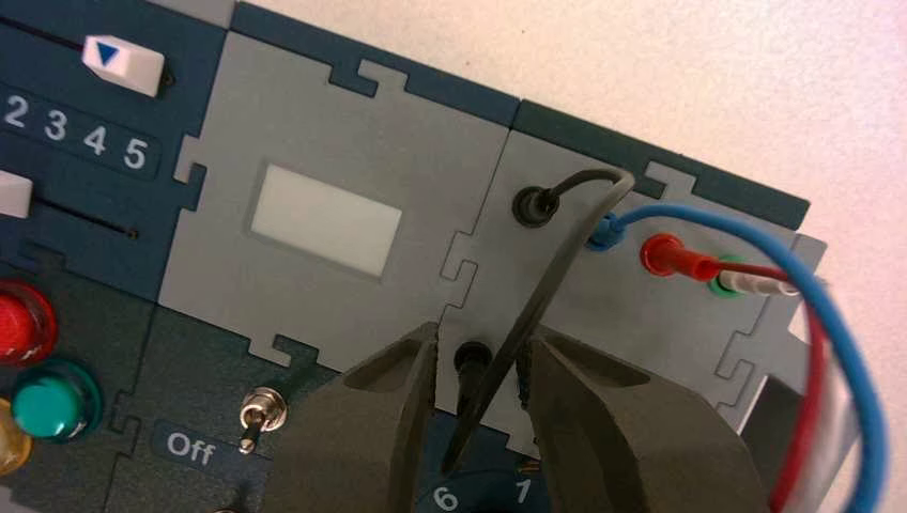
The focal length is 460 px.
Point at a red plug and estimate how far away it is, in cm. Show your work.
Pixel: (665, 259)
Edges: (644, 244), (709, 279)
Span in pixels = √((709 - 644)² + (279 - 244)²) = 74 px
Actual span ≈ 2.2 cm
Distance from the camera = focal length · actual span / span in pixels = 460 · 2.2 / 74 = 13.7 cm
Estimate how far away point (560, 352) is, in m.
0.11
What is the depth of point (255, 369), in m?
0.16
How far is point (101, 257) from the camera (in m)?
0.16
